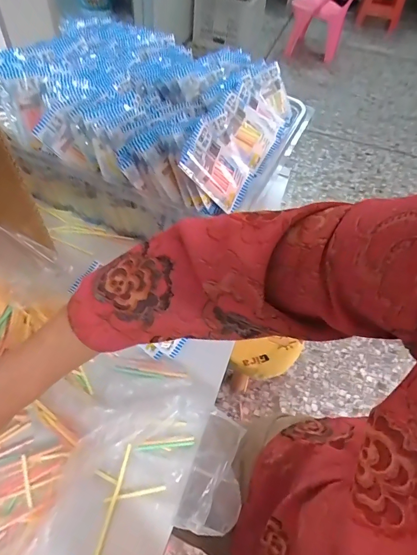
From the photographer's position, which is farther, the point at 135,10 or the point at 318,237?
the point at 135,10

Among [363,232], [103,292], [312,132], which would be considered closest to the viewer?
[363,232]

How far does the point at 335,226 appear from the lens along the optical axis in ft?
0.731

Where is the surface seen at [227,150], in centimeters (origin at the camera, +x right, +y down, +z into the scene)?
(2.4, -16.1, 46.0)

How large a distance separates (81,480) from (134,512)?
0.199 feet

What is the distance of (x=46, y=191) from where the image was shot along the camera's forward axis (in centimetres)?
57.0

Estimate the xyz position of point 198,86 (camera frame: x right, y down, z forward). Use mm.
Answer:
(-14, -277, 528)

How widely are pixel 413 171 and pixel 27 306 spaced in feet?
7.723

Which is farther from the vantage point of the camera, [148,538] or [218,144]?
[218,144]

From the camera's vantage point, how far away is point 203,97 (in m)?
0.524

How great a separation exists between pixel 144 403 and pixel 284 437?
0.213 m

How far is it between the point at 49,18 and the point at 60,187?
1161mm

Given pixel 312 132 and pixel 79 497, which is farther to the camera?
pixel 312 132

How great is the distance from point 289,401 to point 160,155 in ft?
3.003

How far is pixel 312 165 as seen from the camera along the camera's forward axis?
7.063ft

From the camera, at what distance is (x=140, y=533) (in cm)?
34.4

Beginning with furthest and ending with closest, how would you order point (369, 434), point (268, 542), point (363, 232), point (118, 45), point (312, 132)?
point (312, 132) > point (118, 45) > point (268, 542) > point (369, 434) > point (363, 232)

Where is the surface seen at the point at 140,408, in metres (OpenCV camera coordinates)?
(-0.075, 0.145, 0.403)

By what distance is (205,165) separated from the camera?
1.382ft

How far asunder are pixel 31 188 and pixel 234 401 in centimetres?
82.1

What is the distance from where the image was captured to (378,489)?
227mm

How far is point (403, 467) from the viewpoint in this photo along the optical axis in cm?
21.4

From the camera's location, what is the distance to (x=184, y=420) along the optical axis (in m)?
0.405
